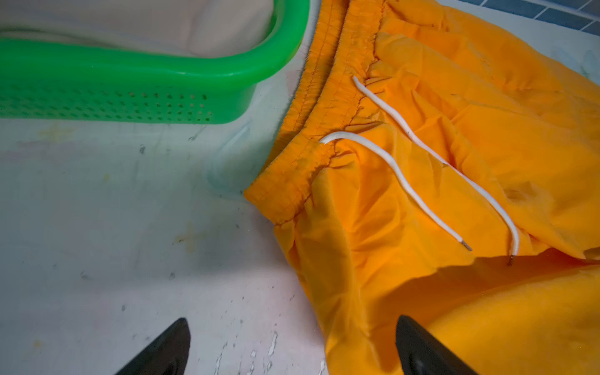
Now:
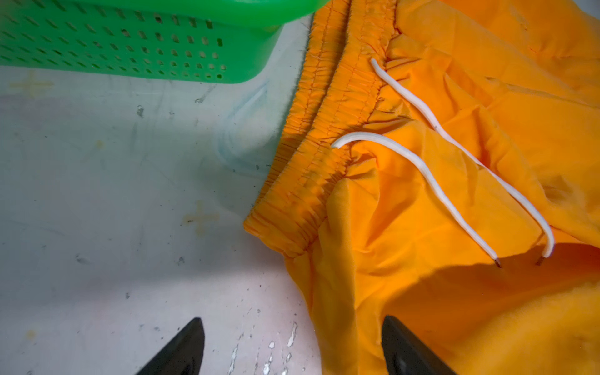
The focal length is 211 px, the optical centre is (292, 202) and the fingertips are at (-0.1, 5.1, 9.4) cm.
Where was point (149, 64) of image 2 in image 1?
[150, 113]
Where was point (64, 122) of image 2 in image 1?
[79, 160]
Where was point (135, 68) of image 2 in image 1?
[138, 116]
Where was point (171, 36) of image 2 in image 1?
[166, 94]
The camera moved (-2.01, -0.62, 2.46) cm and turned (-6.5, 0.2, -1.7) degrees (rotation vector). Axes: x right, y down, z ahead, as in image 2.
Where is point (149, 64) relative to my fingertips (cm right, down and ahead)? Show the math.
In image 1: (150, 113)
Lens distortion: small, but non-square pixels can throw off triangulation
Depth by eye ≈ 13.6 cm
Right of the camera ≈ -9.2 cm
Down from the camera ≈ -8.4 cm
From the fingertips = (right, down, depth) − fingertips = (-9.2, -8.4, 13.6) − (-0.1, 5.1, 9.4) = (-9.1, -13.5, 4.2) cm
If I closed now, would that point be between the fingertips? no
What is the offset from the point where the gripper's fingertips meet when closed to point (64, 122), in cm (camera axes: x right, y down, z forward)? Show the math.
In image 1: (79, 160)
Lens distortion: small
Corrected for the turn = (79, 160) rotated by (6.5, -0.2, 1.7) degrees = (72, 128)
Disparity in x = 72 − 64 = 8 px, too small to triangulate
Depth by eye ≈ 14.3 cm
Right of the camera ≈ -15.5 cm
Down from the camera ≈ -5.2 cm
From the fingertips = (right, down, depth) − fingertips = (-15.5, -5.2, 14.3) − (-0.1, 5.1, 9.4) = (-15.4, -10.3, 4.9) cm
If I closed now, would that point be between the fingertips? no
